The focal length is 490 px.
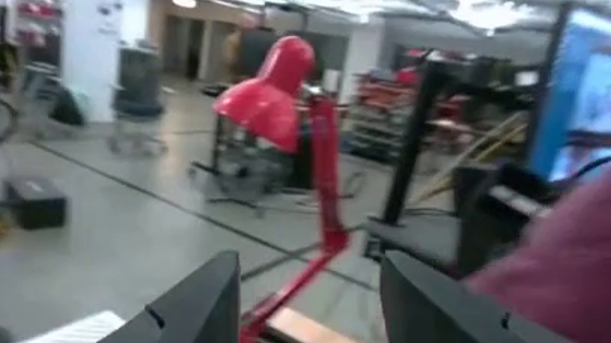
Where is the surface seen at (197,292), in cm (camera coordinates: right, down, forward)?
(-1.8, 2.0, 8.0)

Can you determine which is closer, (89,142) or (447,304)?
(447,304)

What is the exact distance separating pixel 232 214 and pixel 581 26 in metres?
3.33

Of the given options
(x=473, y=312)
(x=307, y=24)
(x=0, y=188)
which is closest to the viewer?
(x=473, y=312)

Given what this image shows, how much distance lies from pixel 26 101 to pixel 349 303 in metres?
4.34

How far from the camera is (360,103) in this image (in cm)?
627.7

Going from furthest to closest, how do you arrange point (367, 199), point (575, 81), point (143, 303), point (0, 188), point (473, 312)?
1. point (367, 199)
2. point (0, 188)
3. point (143, 303)
4. point (575, 81)
5. point (473, 312)

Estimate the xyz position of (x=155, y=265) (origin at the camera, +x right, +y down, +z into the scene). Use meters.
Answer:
(-0.907, 0.569, 2.868)

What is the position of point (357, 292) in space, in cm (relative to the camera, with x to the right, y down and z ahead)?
(31.1, 74.2, 299.1)

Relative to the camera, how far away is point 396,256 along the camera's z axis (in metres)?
0.10

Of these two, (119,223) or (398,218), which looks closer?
(398,218)

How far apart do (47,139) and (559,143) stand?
5397 mm

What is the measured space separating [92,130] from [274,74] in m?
5.72

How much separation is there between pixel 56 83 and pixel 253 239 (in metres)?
3.44

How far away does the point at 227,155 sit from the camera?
454.2 cm

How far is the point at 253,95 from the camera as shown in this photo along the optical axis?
614 millimetres

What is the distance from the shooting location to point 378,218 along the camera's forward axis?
120.4 centimetres

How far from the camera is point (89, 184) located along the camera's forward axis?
405.3 centimetres

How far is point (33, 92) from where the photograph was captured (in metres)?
5.19

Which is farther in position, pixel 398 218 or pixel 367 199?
pixel 367 199

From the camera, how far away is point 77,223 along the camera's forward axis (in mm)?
3263

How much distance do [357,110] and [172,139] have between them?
92.27 inches

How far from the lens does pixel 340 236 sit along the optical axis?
780mm
